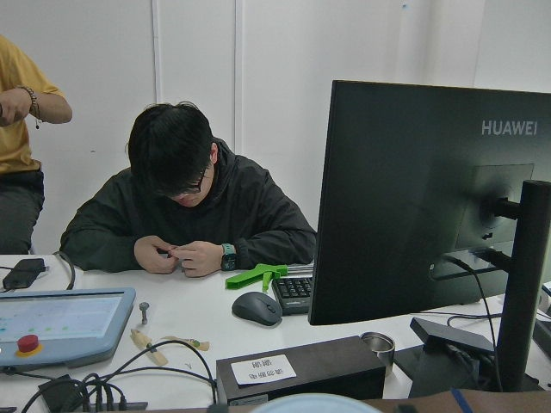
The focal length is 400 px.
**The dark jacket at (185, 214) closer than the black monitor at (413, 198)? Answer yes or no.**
no

